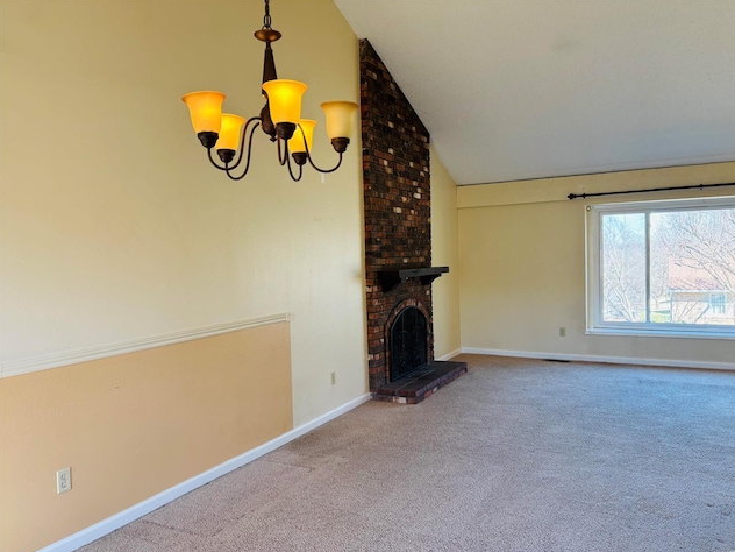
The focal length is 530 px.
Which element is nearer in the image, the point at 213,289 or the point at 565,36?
the point at 213,289

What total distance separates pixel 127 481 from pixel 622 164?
5.50m

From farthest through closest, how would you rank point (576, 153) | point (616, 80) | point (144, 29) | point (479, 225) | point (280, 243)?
point (479, 225)
point (576, 153)
point (616, 80)
point (280, 243)
point (144, 29)

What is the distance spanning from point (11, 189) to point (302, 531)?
2.01 meters

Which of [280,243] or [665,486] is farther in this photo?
[280,243]

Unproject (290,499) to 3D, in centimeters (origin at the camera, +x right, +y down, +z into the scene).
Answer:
(-42, 122, 289)

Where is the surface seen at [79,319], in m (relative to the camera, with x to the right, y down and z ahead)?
(-1.35, 0.20, 2.47)

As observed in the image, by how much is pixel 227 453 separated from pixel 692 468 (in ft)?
9.21

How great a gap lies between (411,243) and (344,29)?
2.09 meters

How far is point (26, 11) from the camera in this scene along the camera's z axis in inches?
88.8

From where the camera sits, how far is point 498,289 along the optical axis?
665 cm

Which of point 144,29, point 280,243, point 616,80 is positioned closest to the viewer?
point 144,29

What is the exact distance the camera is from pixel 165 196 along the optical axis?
9.43 feet

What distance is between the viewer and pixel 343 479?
312 cm

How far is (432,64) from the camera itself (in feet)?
15.5

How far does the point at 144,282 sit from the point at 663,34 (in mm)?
4026

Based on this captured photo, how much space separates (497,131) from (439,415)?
300 cm

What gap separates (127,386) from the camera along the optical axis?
2.69 meters

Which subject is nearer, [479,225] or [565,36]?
[565,36]

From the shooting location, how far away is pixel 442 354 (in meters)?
6.34

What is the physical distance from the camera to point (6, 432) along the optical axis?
220 cm

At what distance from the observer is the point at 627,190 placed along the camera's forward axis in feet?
19.0

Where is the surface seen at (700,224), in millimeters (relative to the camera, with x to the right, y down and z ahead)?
(3567, -554, 5625)
